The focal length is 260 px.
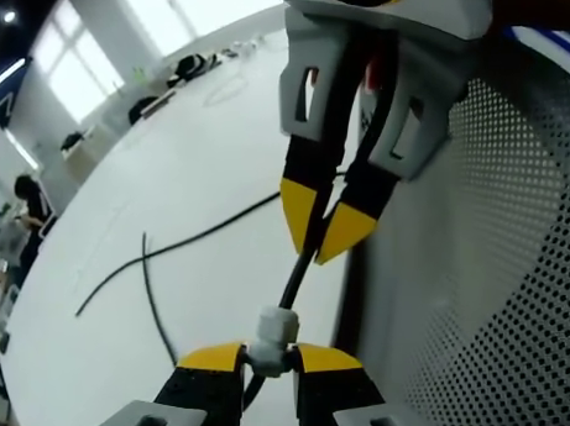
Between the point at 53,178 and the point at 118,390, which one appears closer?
the point at 118,390

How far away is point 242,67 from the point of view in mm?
1026

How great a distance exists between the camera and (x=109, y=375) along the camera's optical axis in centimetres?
26.9

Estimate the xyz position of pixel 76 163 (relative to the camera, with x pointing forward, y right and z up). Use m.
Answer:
(2.252, -2.363, 0.609)

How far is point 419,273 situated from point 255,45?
1.508 metres

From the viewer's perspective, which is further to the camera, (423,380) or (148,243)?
(148,243)

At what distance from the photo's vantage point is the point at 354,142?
407mm

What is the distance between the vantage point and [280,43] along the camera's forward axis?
3.737ft

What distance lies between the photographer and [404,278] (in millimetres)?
241

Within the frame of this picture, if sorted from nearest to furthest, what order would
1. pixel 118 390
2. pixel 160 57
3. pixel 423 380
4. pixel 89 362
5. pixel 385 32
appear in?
pixel 385 32 < pixel 423 380 < pixel 118 390 < pixel 89 362 < pixel 160 57

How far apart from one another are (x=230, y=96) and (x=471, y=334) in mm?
853

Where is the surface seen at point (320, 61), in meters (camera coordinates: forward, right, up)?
(0.101, 0.017, 0.067)

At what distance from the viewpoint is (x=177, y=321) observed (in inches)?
11.81

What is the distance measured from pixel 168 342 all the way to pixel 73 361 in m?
0.264

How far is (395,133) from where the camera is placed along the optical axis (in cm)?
9.5

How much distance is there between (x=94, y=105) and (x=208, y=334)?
3565 millimetres

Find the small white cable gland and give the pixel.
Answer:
[275,331]

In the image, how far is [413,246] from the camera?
25.9cm

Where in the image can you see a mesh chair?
[486, 300]
